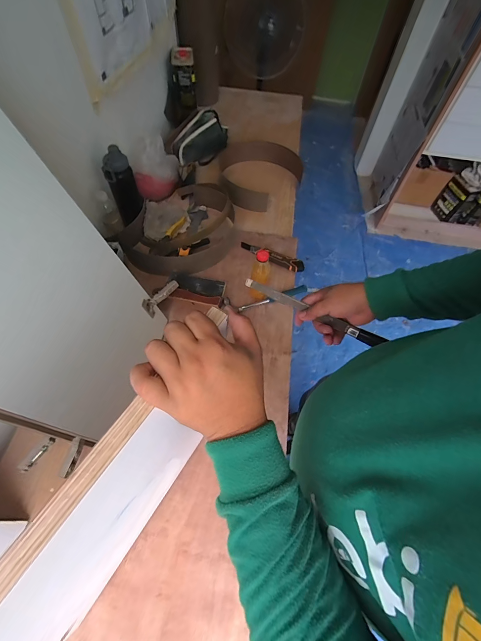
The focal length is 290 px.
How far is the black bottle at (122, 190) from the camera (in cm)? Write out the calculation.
Opposite edges: (108, 147), (136, 218)
Real span ~ 24.0 cm
Apparent span = sqrt((136 - 108)**2 + (218 - 147)**2) = 76 px
Distance = focal length * real span / apparent span = 290 * 24.0 / 76 = 91.6 cm
